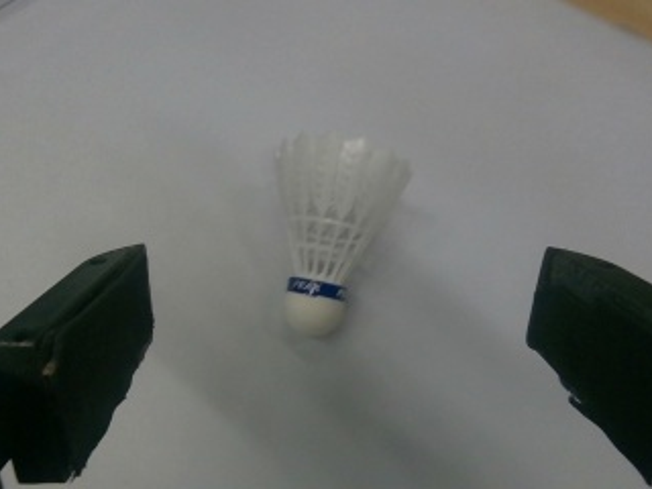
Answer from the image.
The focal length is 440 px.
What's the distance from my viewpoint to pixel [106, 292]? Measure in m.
0.070 metres.
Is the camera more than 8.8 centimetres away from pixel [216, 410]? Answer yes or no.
Yes.
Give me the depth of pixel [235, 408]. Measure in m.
0.184 metres.
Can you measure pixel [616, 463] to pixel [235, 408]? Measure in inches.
6.3 inches.
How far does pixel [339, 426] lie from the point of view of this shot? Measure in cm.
18.6 centimetres.
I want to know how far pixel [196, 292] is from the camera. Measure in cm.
20.2 centimetres.
